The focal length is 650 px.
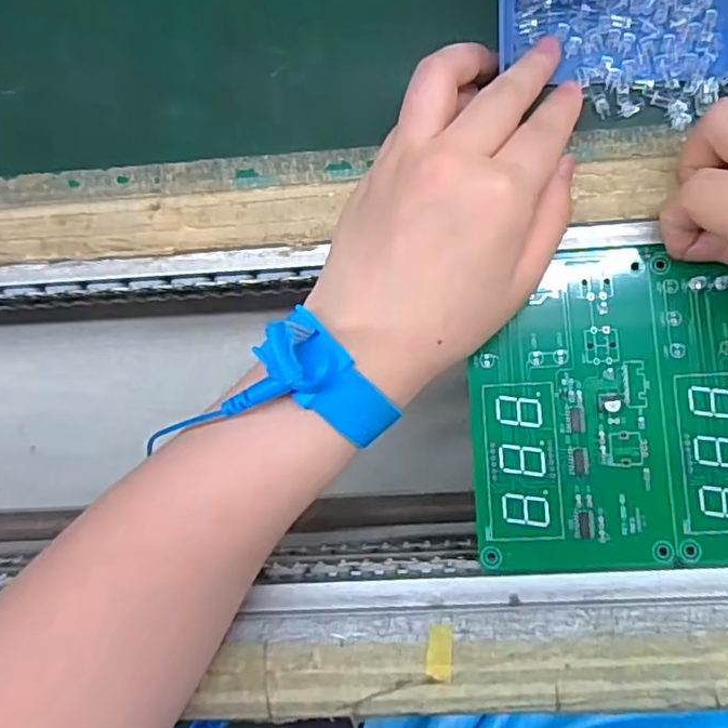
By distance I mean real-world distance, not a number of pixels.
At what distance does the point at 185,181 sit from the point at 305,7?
0.094 meters

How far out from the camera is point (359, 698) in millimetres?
265

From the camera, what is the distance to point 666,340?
253mm

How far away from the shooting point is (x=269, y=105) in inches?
10.92

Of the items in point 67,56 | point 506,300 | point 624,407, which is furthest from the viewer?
point 67,56

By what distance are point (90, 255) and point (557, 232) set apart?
0.651 feet

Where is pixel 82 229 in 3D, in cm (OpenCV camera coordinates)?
(-11.9, -6.0, 28.7)

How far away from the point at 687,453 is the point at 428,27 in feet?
0.697

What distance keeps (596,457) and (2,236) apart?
268 millimetres

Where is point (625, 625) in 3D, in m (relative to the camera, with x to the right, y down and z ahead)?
(0.099, 0.096, 0.247)

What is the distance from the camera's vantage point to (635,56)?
0.243 metres

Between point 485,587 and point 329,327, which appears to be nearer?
point 329,327

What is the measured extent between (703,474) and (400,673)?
0.458ft

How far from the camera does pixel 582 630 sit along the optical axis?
25.0 centimetres

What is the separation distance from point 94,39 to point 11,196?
0.266ft

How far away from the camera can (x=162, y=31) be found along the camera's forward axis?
28.9 cm

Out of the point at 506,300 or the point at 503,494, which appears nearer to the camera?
the point at 506,300

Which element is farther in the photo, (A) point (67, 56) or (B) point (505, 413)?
(A) point (67, 56)

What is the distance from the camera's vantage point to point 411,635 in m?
0.262

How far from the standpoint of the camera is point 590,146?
247mm

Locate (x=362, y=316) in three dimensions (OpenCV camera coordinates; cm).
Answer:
(0.0, -1.8, 22.5)

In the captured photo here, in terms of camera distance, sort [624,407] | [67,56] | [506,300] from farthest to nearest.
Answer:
[67,56]
[624,407]
[506,300]

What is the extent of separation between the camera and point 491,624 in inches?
10.12
